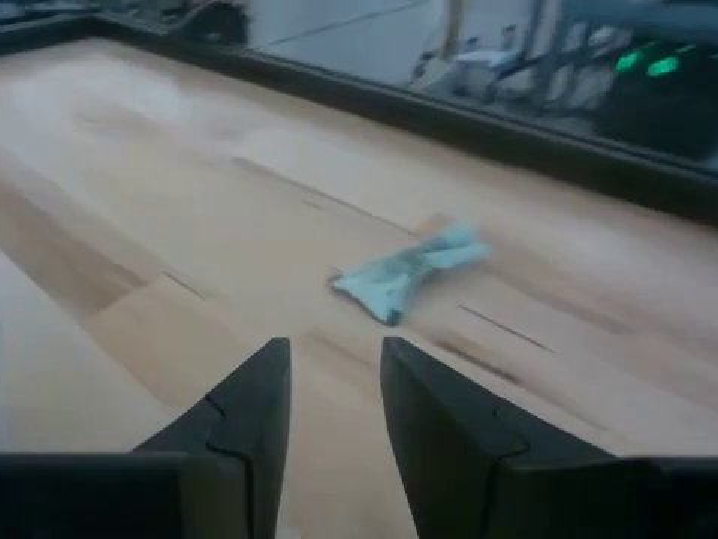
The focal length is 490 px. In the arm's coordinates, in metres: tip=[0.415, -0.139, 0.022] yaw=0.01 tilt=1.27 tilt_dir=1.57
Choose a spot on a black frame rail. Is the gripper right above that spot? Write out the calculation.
Black frame rail: at (658, 180)
Spot straight below the gripper: (326, 451)
Gap right in the image ≈ 0.163 m
Gap up in the image ≈ 0.131 m
Image right, in the arm's axes = (cos(yaw), sin(yaw)) = (cos(0.01), sin(0.01)) = (1.000, 0.010)
Image up, in the arm's axes = (-sin(yaw), cos(yaw)) = (-0.010, 1.000)
Move = gap right × image right + gap up × image up = 0.163 × (1.000, 0.010) + 0.131 × (-0.010, 1.000) = (0.162, 0.133) m
Target = tip + move = (0.415, -0.139) + (0.162, 0.133) = (0.577, -0.006) m
Length of the move = √(0.162² + 0.133²) = 0.210 m
Lined up (within 0.02 m)? 0.210 ≥ 0.02, so no
